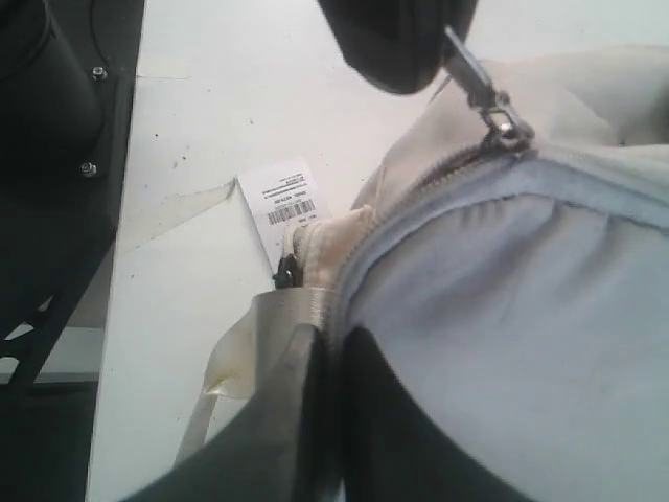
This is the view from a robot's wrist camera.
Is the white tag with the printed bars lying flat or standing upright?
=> It is lying flat on the white surface.
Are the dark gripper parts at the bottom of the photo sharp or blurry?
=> Blurry
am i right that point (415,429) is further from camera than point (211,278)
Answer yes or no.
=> no
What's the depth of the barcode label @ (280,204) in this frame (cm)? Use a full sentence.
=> The barcode label @ (280,204) lies at roughly 33.1 cm from the camera.
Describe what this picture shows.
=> A robot gripper is working close to a pale fabric item with a zip, on a white surface where a small printed tag is also lying.
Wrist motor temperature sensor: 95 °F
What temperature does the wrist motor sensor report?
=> 95 °F
